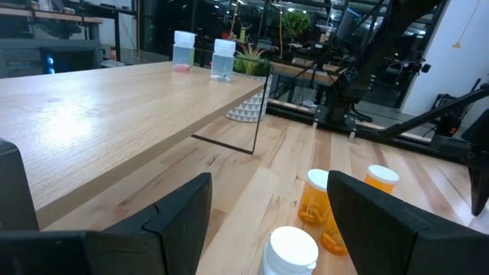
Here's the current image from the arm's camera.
If a tracker's offset is estimated x minus true x (rightward positive), and it put the estimate on the white bottle at pixel 291,251 when the truth was the white cap at pixel 380,173, is the offset negative or positive?
Answer:
Negative.
Suppose the white cap at pixel 380,173 gets packed so it sits right over the white bottle at pixel 291,251. In the photo, does the white cap at pixel 380,173 move right or left?
Answer:
Left.
If the photo is revealed on screen with a downward wipe, which of the white bottle at pixel 291,251 or the white cap at pixel 380,173 shows up first?
Answer:
The white cap.
